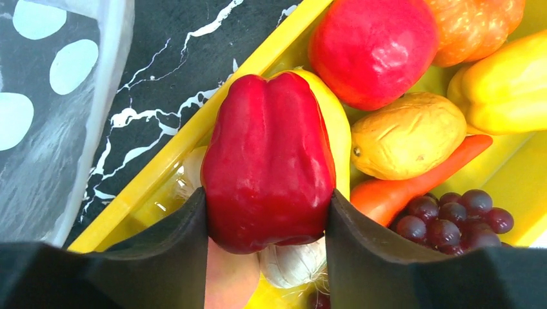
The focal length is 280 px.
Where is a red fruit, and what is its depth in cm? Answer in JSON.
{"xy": [375, 37], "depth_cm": 15.8}
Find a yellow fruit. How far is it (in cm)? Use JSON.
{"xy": [407, 136], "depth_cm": 18.3}
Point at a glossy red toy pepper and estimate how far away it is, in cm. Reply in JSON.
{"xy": [268, 180], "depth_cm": 12.2}
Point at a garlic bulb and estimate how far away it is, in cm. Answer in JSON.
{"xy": [293, 264], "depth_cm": 17.3}
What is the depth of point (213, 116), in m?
0.163
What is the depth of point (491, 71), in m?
0.196
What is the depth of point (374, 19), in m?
0.156
